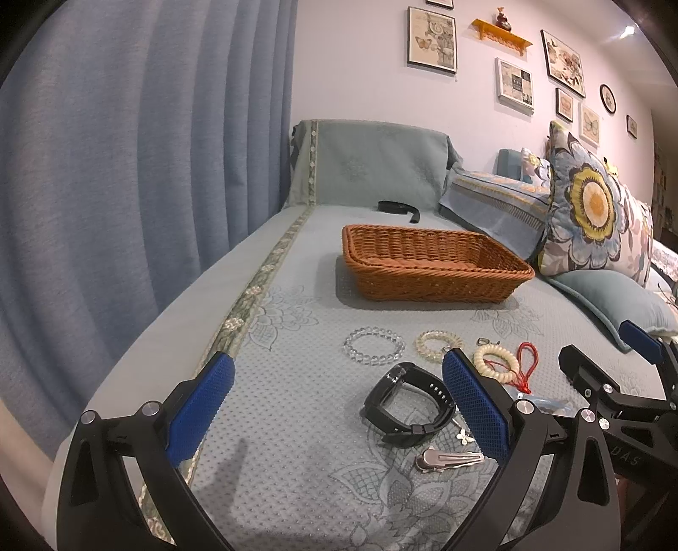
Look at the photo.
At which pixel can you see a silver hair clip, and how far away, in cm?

(449, 458), 14.4 centimeters

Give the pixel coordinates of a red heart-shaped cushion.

This image doesn't seem to have a red heart-shaped cushion in it.

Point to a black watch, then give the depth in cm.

(409, 405), 19.5 centimeters

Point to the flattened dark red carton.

This image doesn't seem to have a flattened dark red carton in it.

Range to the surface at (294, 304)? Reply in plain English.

33.7 centimeters, roughly.

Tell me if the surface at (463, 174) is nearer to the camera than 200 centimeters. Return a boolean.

true

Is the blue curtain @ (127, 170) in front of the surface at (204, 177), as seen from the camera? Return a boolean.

true

